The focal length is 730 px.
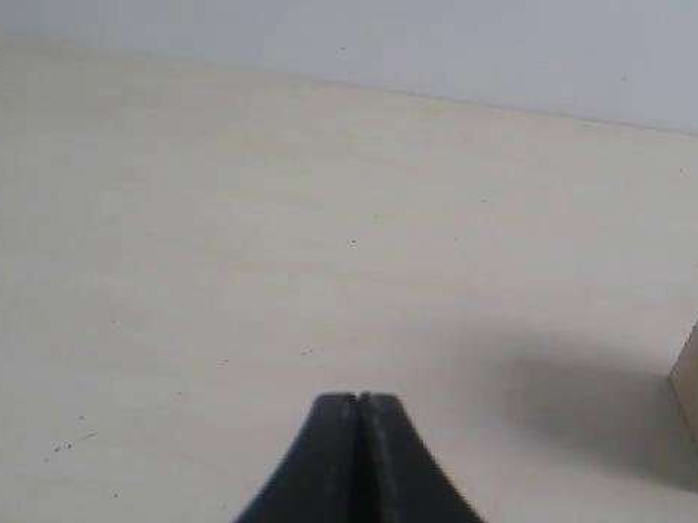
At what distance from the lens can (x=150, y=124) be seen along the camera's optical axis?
0.565 meters

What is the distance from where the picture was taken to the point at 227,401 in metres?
0.345

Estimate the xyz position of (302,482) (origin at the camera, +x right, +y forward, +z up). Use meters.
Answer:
(-0.006, 0.087, -0.026)

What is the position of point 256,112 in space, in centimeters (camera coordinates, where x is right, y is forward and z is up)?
(-7.7, 60.4, 12.3)

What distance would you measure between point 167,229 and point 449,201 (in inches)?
7.72

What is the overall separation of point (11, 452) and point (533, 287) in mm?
292

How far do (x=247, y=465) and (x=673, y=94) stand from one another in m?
0.520

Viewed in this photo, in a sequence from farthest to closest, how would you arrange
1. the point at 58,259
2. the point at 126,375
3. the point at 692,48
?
1. the point at 692,48
2. the point at 58,259
3. the point at 126,375

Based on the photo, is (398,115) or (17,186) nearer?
(17,186)

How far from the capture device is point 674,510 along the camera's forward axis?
1.042 feet

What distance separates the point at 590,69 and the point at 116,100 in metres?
0.402

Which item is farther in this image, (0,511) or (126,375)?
(126,375)

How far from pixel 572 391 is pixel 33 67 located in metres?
0.514

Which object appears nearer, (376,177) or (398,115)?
(376,177)

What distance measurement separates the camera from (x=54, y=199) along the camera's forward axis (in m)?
0.466

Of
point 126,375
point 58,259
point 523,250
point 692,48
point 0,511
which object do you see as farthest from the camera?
point 692,48

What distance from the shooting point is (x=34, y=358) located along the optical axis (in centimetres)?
35.6

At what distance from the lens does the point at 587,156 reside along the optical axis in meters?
0.599

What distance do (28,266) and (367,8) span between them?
36.5 cm

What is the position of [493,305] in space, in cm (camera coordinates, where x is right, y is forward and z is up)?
(8.4, 42.3, -2.5)

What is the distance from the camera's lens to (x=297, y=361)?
0.372 meters

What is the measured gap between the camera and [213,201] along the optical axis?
19.07 inches

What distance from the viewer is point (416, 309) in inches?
16.25
